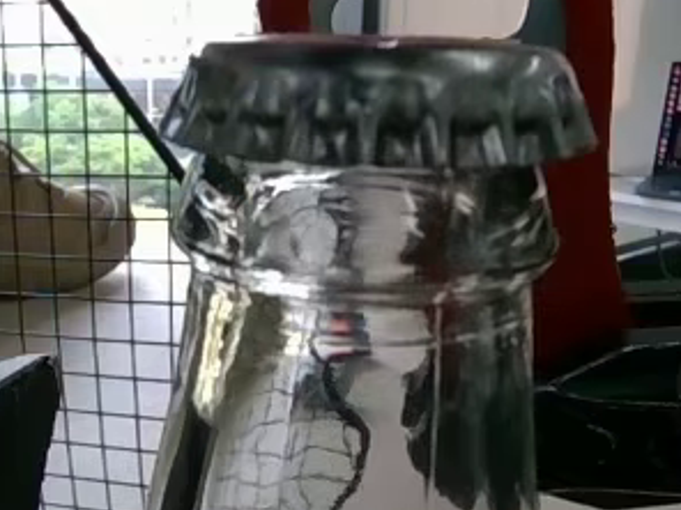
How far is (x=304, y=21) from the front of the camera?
10.7cm

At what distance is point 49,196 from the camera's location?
1.940ft

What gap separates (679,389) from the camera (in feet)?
0.358

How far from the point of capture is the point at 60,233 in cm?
59.6

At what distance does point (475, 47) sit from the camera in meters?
0.075

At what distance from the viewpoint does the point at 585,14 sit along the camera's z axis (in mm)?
105

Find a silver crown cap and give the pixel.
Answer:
[376,102]

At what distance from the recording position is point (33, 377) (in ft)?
0.313

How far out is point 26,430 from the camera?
0.090 metres
